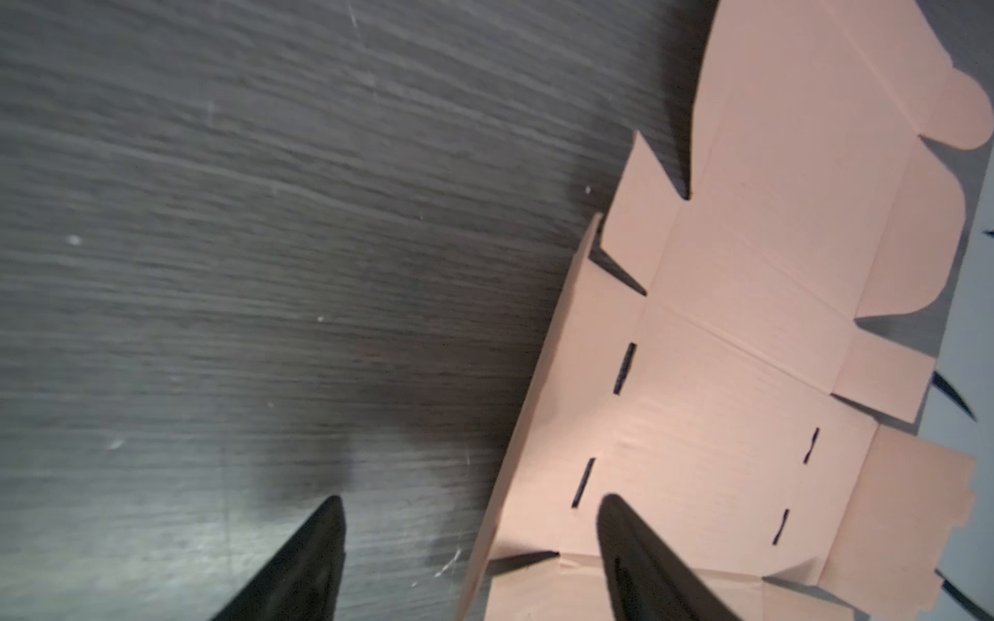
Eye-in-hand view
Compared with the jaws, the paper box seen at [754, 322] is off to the right.
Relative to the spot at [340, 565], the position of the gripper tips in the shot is higher.
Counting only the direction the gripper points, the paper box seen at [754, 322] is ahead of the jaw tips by 78 mm.
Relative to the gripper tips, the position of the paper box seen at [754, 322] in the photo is higher.
